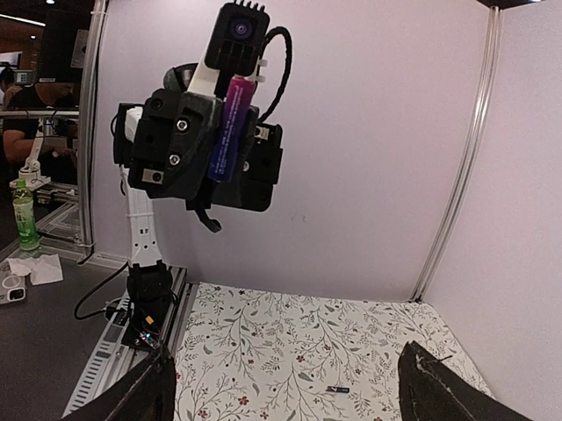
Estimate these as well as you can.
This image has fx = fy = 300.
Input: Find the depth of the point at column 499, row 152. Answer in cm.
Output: 63.7 cm
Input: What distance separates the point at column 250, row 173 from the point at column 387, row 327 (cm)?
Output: 67.5 cm
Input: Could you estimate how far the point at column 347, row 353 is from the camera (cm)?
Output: 60.3 cm
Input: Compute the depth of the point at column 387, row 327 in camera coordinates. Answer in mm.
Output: 706 mm
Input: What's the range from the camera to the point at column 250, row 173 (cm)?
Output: 20.0 cm
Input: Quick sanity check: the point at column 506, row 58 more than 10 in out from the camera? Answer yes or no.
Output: yes
